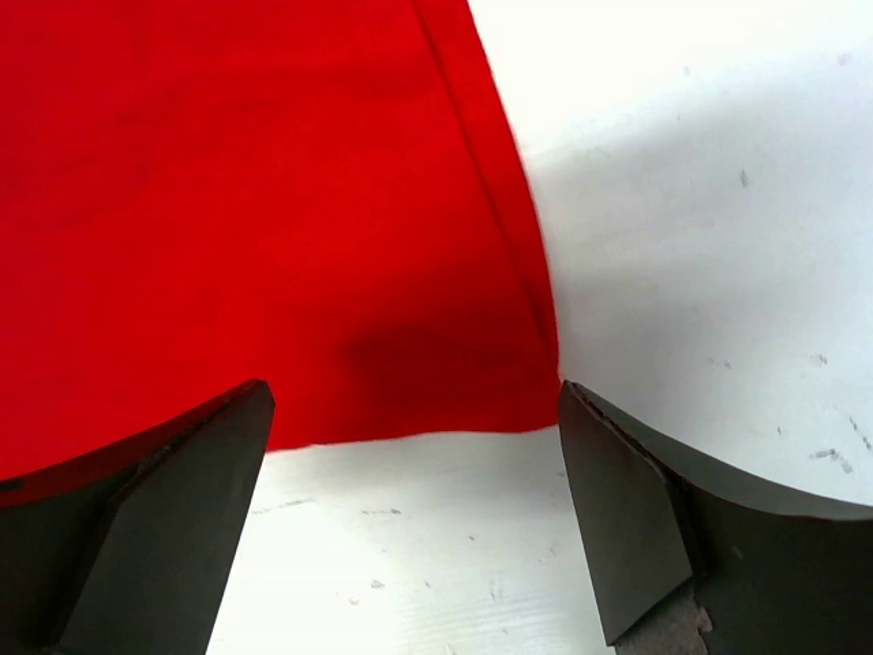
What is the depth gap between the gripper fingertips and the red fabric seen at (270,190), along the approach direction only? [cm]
6.4 cm
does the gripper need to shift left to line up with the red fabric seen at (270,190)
yes
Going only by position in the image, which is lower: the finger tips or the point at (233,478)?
the point at (233,478)
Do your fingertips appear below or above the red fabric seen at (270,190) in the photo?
below
